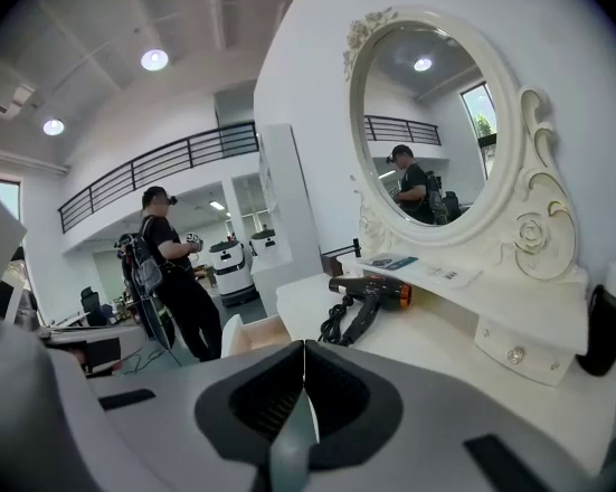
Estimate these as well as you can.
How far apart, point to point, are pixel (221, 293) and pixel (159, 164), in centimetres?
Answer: 321.6 cm
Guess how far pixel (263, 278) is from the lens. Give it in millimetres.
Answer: 1320 mm
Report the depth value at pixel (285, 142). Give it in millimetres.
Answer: 1283 mm
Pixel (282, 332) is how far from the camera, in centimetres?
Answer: 63.7 cm
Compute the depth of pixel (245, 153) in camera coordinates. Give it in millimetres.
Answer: 3348 mm
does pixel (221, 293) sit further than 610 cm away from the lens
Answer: no
